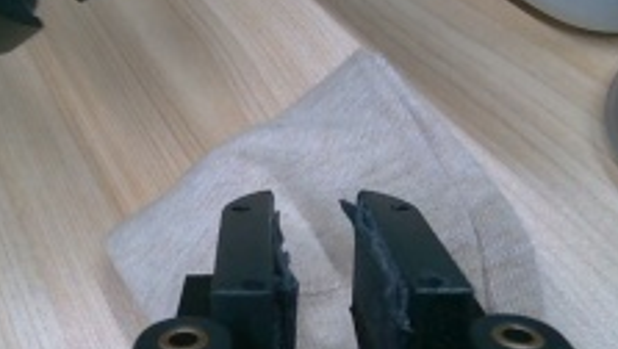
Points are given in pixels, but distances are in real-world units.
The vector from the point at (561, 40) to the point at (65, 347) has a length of 0.168m.
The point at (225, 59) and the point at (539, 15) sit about 0.100m from each other.
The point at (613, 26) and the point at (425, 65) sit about 0.053m from each other.
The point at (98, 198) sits 0.176m from the camera.
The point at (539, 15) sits 0.195m from the camera.
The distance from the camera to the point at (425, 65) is 0.190m.
